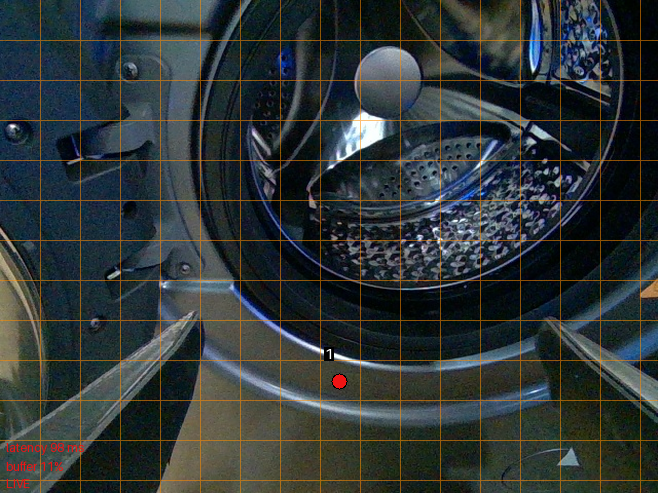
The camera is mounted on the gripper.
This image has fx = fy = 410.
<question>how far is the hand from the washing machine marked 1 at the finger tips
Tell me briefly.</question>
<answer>roughly 0.307 m</answer>
